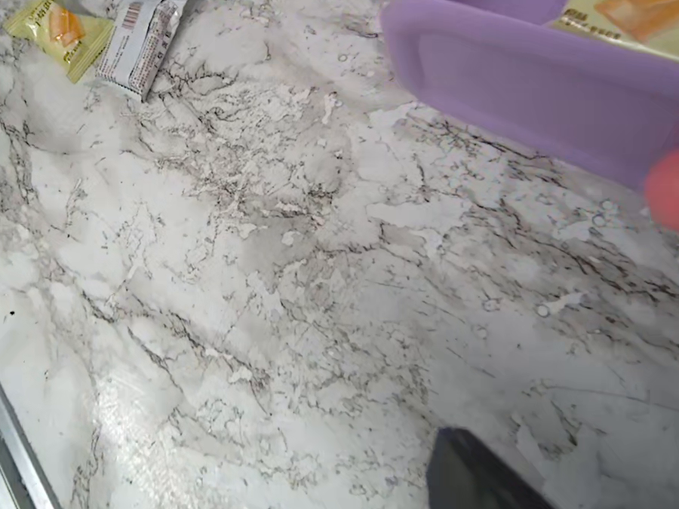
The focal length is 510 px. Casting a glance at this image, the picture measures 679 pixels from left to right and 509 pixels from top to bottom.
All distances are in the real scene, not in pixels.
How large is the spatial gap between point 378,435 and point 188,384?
0.10 meters

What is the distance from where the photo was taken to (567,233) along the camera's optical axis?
0.28 meters

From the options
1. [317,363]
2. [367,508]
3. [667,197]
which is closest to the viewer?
[667,197]

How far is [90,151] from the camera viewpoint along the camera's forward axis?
32.5 cm

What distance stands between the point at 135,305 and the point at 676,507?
245mm

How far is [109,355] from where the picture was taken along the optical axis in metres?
0.28

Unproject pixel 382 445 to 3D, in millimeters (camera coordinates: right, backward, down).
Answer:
(15, -254, 78)

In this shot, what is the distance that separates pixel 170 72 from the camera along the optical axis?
0.34m

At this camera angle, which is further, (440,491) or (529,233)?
(529,233)

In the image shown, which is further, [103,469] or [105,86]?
[105,86]

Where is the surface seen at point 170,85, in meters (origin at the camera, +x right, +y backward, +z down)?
(-0.119, -0.334, -0.112)

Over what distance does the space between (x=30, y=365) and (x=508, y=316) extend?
260mm

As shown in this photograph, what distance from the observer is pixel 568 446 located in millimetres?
250

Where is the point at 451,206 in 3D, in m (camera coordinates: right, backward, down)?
(0.053, -0.286, -0.025)

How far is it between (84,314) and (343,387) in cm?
15.6

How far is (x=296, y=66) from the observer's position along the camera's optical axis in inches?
12.81

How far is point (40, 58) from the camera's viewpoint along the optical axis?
362 millimetres

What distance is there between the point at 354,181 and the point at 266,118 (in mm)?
70

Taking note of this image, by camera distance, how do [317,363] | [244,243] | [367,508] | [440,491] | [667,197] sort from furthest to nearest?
[244,243] > [317,363] > [367,508] > [667,197] > [440,491]

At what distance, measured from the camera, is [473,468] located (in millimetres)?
100

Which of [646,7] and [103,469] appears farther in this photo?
[103,469]

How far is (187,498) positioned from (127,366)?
71 mm

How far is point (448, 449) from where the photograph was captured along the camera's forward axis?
106mm
